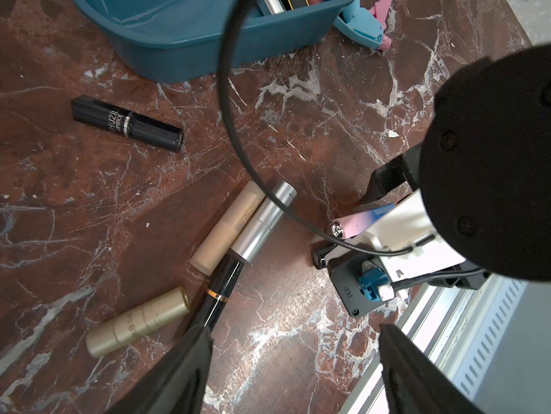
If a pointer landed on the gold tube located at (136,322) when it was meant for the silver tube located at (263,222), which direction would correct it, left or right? right
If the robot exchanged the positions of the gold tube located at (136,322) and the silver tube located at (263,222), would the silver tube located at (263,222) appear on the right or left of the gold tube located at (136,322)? left
